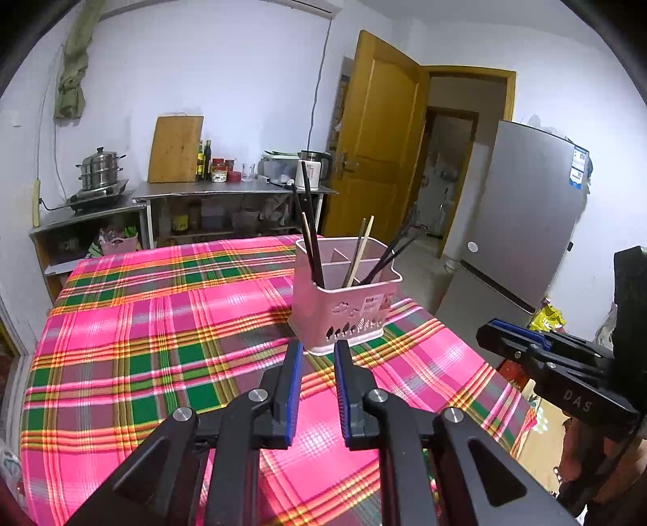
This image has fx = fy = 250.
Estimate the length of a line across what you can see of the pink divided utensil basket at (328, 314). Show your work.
Actual span ≈ 15.3 cm
Edges: (293, 291), (391, 301)
Span in pixels = √((391 − 293)² + (301 − 291)²) = 99 px
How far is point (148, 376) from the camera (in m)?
0.252
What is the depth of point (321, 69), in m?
1.365
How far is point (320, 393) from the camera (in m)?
0.296
